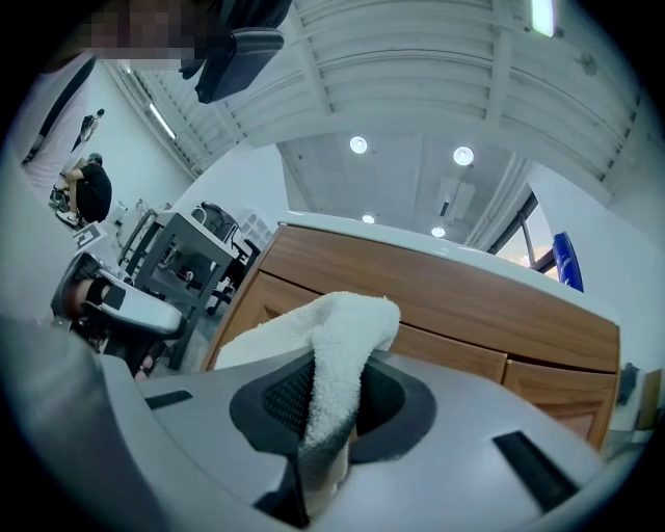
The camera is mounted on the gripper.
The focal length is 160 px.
Query: What's the distance from my viewpoint to the cabinet doors at [446, 302]? (in mm) Leave out the unit.
Result: 116
Query: Out of the point at [396, 205] and the point at [265, 155], which one is the farther away?
Result: point at [396, 205]
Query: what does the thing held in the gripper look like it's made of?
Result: It looks like soft, fluffy fabric, similar to terry cloth.
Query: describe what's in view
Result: A gripper holds a fluffy white cloth in front of a wooden cabinet with a white top, with a person in dark clothes and a grey cart off to the left under a white ceiling with lights.
Query: Find the depth of the point at [234, 196]. (in mm) Leave out the unit.
Result: 2721
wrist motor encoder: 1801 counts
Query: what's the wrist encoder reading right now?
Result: The wrist motor encoder reads 1801 counts.
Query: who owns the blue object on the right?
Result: I can't tell who owns it from a photo.
Query: How far is the point at [458, 276] to the cabinet doors at [446, 302]? (in mm) Leave out the unit.
Result: 29
